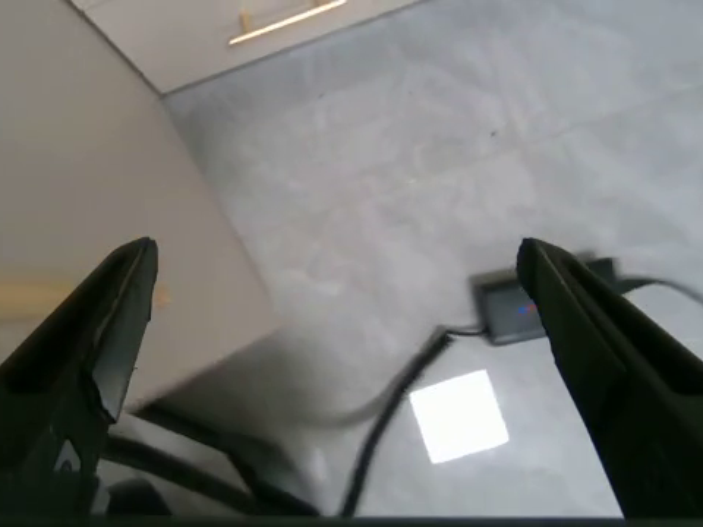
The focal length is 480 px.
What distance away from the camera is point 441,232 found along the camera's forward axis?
2.679 ft

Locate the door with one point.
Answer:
(0,191)

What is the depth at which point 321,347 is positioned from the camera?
2.647ft

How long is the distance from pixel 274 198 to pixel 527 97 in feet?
1.509

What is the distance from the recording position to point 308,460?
2.683 ft

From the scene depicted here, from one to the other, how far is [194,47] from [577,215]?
65.7 centimetres

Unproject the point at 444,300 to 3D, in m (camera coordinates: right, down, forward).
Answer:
(0.153, 0.062, 0.816)

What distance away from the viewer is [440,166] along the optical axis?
82.1 cm

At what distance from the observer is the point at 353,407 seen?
81.1cm

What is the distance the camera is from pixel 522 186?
0.825 m

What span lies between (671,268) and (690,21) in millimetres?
400

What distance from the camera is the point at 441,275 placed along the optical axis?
0.814 m

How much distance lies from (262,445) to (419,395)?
28.1 centimetres

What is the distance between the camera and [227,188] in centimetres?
79.6

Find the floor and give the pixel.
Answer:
(425, 249)

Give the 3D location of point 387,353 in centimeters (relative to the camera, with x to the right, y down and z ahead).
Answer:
(5.8, 15.0, 80.7)
